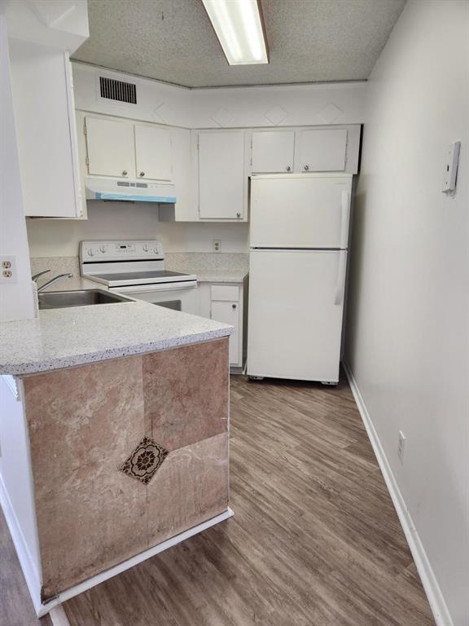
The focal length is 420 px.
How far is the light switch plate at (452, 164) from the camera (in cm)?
140.9
